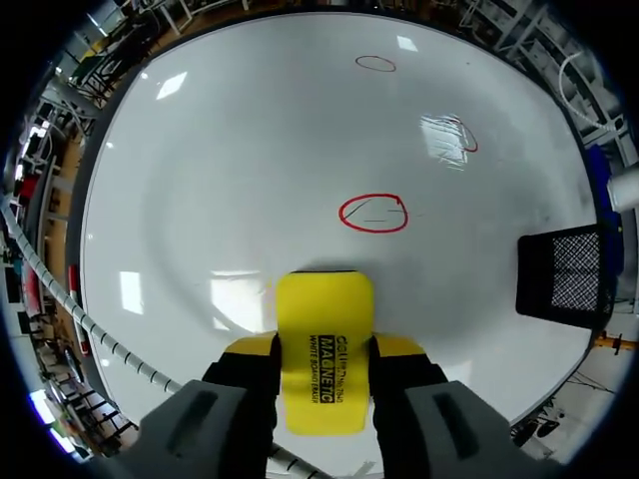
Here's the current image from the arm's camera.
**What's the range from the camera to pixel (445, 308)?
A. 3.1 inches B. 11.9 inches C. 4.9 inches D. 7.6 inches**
C. 4.9 inches

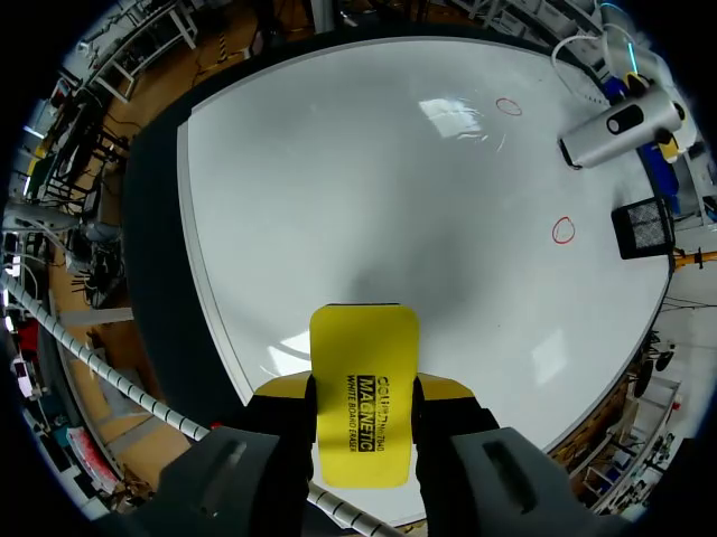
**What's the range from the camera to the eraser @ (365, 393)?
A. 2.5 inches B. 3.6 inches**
B. 3.6 inches

